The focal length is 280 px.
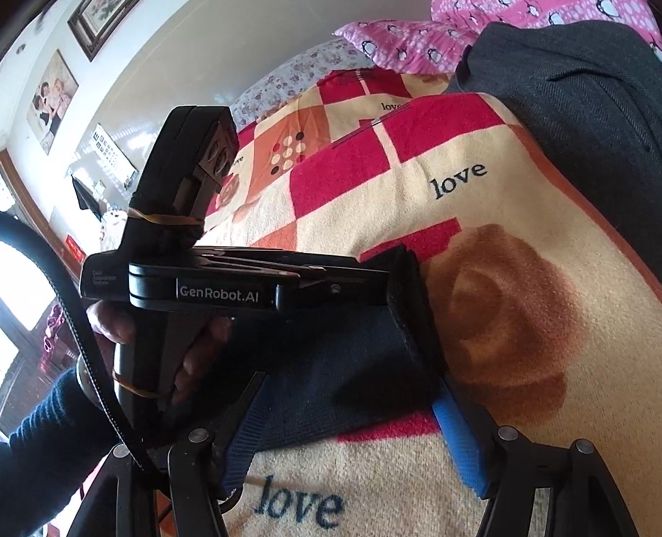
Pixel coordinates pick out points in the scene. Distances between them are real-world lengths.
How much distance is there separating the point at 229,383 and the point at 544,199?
0.257 metres

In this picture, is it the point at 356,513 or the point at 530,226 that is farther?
the point at 530,226

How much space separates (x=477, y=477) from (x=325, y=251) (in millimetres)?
239

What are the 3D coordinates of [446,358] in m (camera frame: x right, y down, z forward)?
(0.053, 0.040, 0.118)

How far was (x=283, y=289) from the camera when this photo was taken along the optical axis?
107 millimetres

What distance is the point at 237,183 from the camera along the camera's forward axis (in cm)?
80.8

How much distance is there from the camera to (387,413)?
0.107 metres

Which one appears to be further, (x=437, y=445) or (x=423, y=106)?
(x=423, y=106)

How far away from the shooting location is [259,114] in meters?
0.926

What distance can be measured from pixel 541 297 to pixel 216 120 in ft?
0.579

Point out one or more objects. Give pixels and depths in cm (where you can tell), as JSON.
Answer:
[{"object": "dark grey woven jacket", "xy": [598, 131]}, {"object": "pants", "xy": [345, 374], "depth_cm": 13.1}, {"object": "dark blue sleeve", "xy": [32, 458]}]

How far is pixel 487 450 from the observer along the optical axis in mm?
57

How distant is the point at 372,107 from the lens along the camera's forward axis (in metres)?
0.706

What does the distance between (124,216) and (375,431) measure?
6.062 ft

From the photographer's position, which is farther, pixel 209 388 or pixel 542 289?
pixel 209 388

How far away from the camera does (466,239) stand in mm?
173

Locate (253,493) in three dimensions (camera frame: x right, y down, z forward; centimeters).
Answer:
(-4.4, 11.7, 11.2)

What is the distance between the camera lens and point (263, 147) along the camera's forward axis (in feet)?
2.655
